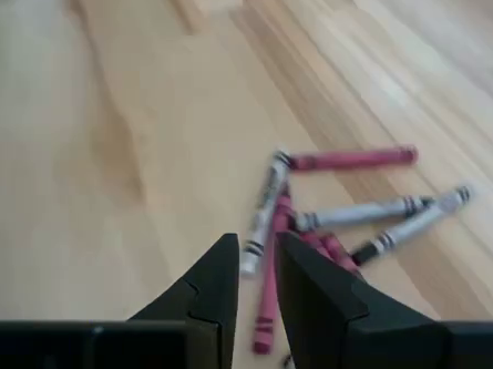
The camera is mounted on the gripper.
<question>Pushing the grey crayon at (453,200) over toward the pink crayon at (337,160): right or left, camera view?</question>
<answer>left</answer>
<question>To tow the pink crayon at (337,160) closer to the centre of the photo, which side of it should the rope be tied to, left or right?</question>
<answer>left</answer>
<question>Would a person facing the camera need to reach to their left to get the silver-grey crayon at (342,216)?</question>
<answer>yes</answer>
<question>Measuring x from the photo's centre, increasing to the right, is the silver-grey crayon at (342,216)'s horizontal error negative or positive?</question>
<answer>positive</answer>
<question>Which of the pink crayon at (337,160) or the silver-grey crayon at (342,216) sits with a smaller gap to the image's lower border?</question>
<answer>the silver-grey crayon</answer>
